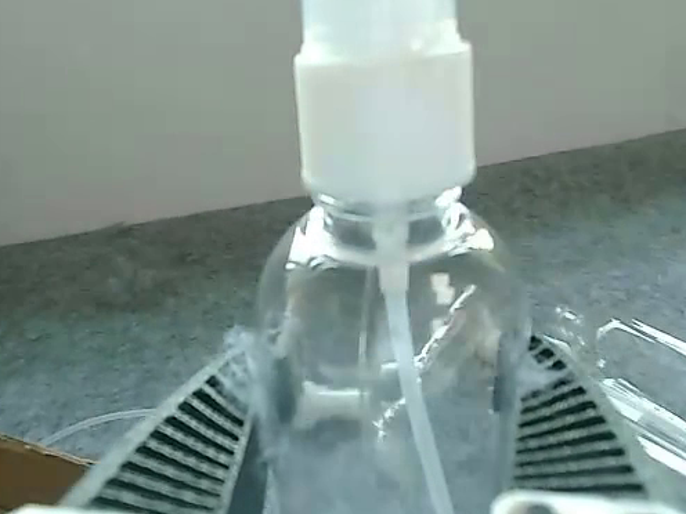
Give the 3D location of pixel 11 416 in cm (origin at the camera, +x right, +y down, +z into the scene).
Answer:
(-15.8, 7.6, 29.8)

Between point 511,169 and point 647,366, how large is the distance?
0.731ft

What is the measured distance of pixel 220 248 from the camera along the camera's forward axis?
41.7cm

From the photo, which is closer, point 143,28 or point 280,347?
point 280,347

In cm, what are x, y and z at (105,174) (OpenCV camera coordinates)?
(-16.2, -5.6, 42.4)

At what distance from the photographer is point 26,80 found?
0.379 m

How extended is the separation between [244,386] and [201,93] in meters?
0.340

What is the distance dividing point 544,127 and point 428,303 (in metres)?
0.446

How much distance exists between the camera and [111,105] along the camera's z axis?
40.0cm

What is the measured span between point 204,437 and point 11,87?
0.358m

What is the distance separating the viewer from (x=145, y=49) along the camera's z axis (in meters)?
0.387

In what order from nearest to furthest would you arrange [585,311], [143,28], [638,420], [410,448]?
[410,448], [638,420], [585,311], [143,28]

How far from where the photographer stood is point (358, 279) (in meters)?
0.093

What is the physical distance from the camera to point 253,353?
10.8 centimetres

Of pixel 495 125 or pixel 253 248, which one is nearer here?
pixel 253 248

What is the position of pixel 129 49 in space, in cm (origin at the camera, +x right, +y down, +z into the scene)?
(-13.3, -12.9, 38.5)

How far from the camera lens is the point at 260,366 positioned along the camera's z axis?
0.107 meters

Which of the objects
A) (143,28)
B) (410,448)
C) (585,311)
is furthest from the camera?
(143,28)

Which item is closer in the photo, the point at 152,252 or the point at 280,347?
the point at 280,347

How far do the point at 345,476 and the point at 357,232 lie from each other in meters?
0.042

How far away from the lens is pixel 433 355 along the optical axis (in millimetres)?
95

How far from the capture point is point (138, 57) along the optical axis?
0.389 metres

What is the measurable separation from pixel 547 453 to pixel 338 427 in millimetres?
31
